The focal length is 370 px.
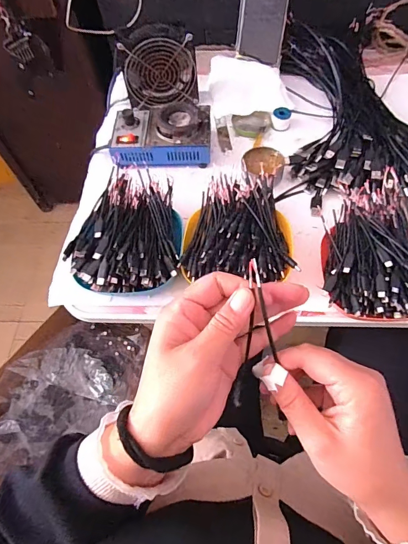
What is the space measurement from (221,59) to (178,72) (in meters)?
0.111

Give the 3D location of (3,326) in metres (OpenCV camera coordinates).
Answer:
(-0.630, 0.173, 1.196)

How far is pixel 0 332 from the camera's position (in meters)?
1.196

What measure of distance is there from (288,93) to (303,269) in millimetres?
342

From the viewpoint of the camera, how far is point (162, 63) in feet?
1.999

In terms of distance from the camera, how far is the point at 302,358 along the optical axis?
0.832 ft

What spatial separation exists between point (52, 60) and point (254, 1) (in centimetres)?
41.9

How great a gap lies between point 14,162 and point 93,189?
68.1 cm

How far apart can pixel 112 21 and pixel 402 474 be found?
837 millimetres

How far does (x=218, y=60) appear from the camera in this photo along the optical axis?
0.690 meters

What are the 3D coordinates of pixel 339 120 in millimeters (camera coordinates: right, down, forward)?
(216, -241, 589)

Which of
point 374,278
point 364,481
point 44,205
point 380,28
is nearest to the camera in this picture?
point 364,481

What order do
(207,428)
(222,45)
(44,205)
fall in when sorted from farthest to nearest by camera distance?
(44,205), (222,45), (207,428)

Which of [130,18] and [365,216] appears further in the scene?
[130,18]

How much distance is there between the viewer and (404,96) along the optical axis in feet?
2.094

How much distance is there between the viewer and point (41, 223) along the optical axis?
4.043 ft

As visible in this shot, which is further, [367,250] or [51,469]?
[367,250]

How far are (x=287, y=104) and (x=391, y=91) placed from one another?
0.628ft

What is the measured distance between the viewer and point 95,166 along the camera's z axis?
1.962ft

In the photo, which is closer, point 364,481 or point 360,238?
point 364,481

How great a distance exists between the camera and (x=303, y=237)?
50.9 cm

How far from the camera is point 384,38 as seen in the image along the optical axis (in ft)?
2.256

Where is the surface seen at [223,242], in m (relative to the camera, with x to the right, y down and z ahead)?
(0.024, -0.036, 0.449)
